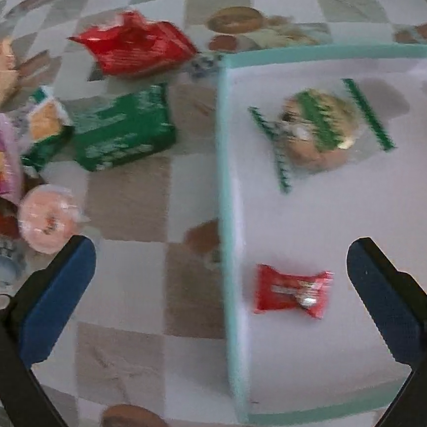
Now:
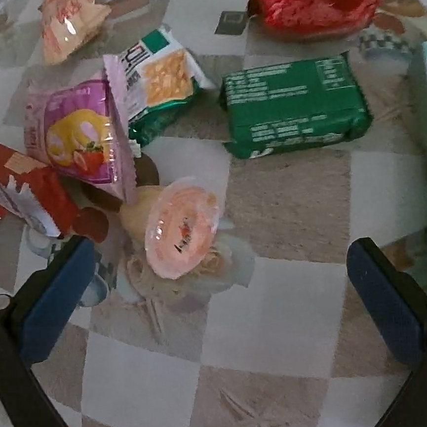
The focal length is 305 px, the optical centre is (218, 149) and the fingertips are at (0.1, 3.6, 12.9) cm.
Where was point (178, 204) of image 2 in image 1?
[42, 203]
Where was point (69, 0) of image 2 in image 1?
out of view
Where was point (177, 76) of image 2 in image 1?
[51, 119]
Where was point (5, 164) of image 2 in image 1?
out of view
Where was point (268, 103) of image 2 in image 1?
[98, 130]
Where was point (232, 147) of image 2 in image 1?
[81, 163]
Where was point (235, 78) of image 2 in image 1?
[80, 115]
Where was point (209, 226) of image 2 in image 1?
[72, 219]
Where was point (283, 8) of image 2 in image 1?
[113, 58]
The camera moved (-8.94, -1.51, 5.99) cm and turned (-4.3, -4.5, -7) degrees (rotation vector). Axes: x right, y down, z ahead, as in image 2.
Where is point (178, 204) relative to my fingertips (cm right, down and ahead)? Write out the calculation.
Same point in image 1: (42, 203)
Lens distortion: too large to triangulate
Depth ≈ 12.8 cm
Right of the camera = (x - centre x) × depth / focal length = (178 - 218) × 12.8 / 305 = -1.7 cm
Down from the camera = (y - centre y) × depth / focal length = (204 - 149) × 12.8 / 305 = 2.3 cm
Offset = (right, down, depth) - fingertips = (-1.7, 2.3, 12.8) - (0.1, 3.6, 12.9) = (-1.8, -1.3, -0.1) cm
Between the fingers? maybe
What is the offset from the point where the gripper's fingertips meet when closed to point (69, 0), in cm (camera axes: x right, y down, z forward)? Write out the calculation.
Same point in image 1: out of view, so can't triangulate
Depth ≈ 19.5 cm
Right of the camera ≈ -11.6 cm
Down from the camera ≈ -11.6 cm
Offset = (right, down, depth) - fingertips = (-11.6, -11.6, 19.5) - (0.1, 3.6, 12.9) = (-11.7, -15.2, 6.6) cm
Between the fingers? no
